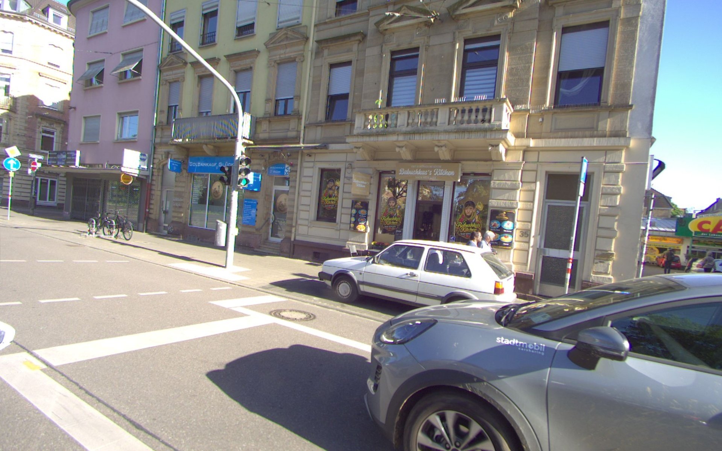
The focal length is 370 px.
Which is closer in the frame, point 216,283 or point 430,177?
point 216,283

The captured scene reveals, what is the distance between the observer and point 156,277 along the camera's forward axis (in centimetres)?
832

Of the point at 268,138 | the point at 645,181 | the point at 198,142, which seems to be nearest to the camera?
the point at 645,181

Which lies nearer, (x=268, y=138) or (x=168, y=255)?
(x=168, y=255)

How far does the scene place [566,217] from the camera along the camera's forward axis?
9632 millimetres

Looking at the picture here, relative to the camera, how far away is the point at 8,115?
101 ft

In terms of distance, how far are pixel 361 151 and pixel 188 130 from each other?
9157 mm

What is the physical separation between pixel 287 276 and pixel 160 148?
40.7 feet

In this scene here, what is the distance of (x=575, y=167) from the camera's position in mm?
9407

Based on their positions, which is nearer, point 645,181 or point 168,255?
point 645,181

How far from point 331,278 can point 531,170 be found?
6.09 meters

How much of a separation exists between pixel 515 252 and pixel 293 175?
826 cm

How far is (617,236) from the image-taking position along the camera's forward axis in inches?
351

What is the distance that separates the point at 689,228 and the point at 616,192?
142 ft

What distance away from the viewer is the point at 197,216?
56.7ft

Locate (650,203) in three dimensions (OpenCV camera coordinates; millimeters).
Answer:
(6810, -744, 8777)

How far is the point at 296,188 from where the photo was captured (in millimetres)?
13886

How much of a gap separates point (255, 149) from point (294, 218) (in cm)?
349

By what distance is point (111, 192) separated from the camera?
67.6 ft

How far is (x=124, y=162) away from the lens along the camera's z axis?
57.5 feet

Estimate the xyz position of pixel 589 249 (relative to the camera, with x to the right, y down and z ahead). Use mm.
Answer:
(5627, 340, 9198)

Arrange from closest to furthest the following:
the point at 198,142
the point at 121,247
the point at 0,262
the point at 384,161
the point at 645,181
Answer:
1. the point at 0,262
2. the point at 645,181
3. the point at 384,161
4. the point at 121,247
5. the point at 198,142

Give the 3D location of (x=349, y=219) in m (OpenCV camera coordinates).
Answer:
(-0.44, -0.52, 12.71)
